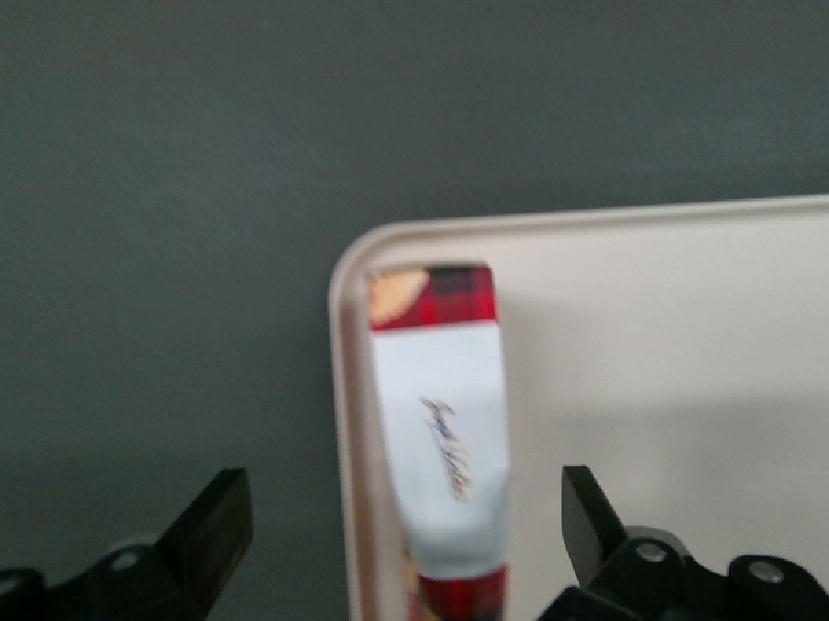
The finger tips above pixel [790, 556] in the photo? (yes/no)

Yes.

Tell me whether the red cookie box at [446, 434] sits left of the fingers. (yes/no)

No

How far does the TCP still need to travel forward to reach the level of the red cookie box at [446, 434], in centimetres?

Looks like 0.6 cm.

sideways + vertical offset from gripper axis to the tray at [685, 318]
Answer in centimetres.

You'd move 12.3 cm right and 3.0 cm up.

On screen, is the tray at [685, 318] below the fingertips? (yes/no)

No.

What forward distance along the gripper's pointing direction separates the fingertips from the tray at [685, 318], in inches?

About 3.3 in, forward only.

